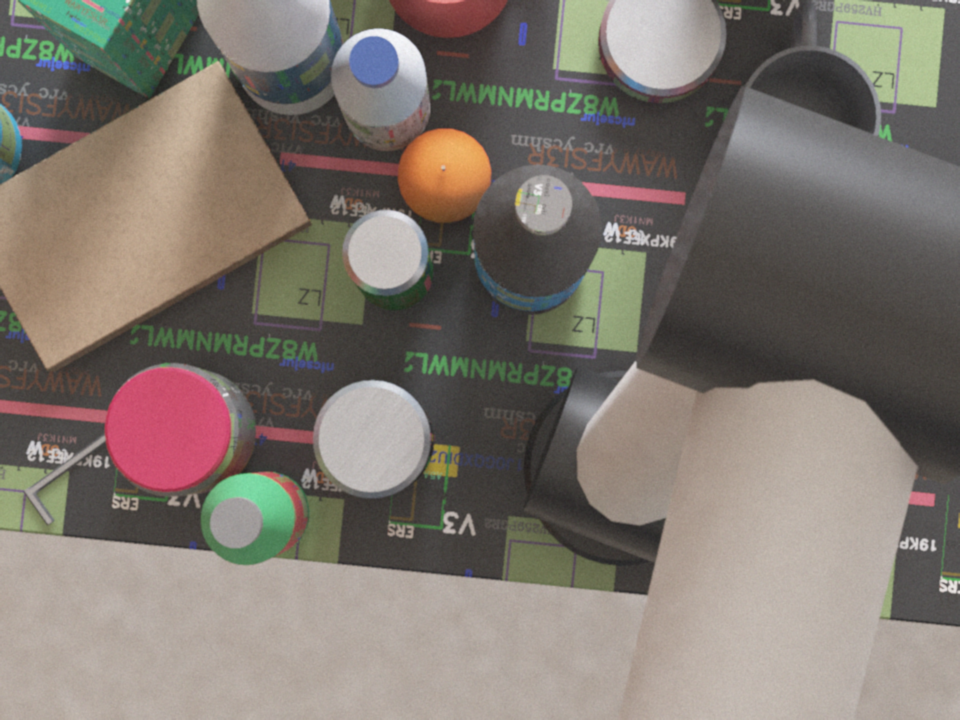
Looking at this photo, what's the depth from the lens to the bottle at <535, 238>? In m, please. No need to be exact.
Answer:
Maybe 1.1 m.
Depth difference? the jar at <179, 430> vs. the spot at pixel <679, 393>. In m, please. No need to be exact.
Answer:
About 0.4 m further away.
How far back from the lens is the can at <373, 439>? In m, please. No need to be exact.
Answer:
1.2 m from the camera.
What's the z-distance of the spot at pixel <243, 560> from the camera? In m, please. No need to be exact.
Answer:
Around 1.2 m.
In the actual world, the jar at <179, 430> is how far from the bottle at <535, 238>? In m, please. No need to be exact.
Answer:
I get 0.3 m.
